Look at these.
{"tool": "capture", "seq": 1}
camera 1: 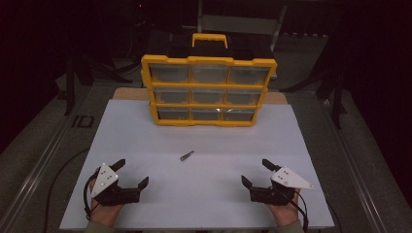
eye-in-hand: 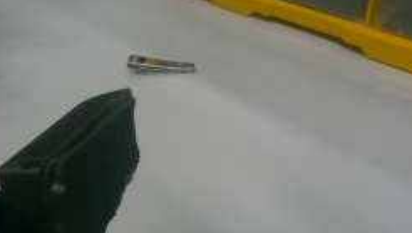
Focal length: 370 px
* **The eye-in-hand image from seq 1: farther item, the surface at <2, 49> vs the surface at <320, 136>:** The surface at <2, 49>.
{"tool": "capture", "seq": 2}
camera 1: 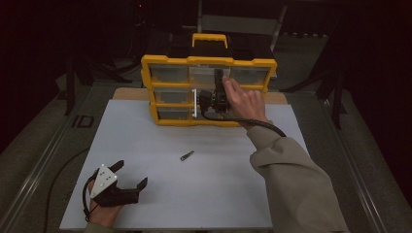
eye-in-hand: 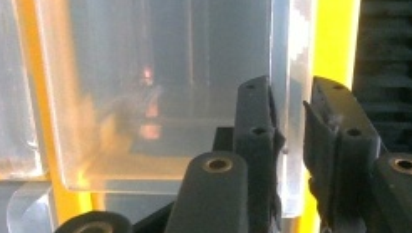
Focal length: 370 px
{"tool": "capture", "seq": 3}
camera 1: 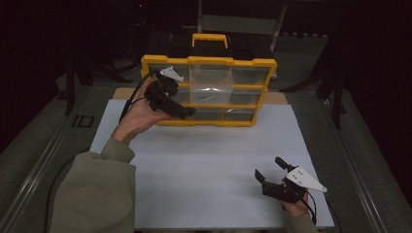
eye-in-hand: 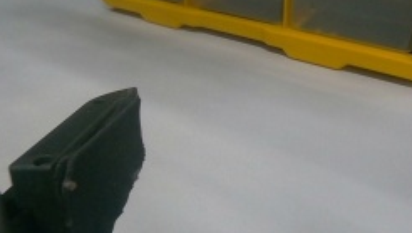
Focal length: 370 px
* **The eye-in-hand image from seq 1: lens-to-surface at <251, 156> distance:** 25 cm.
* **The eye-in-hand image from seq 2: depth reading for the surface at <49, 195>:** 14 cm.
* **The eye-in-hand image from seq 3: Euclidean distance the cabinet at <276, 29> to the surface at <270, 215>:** 20 cm.
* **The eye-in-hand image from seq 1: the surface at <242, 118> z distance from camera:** 27 cm.
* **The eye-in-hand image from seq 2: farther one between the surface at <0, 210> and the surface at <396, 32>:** The surface at <396, 32>.
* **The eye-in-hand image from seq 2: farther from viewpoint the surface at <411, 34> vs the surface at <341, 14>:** The surface at <411, 34>.
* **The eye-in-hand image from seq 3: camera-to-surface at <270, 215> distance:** 20 cm.
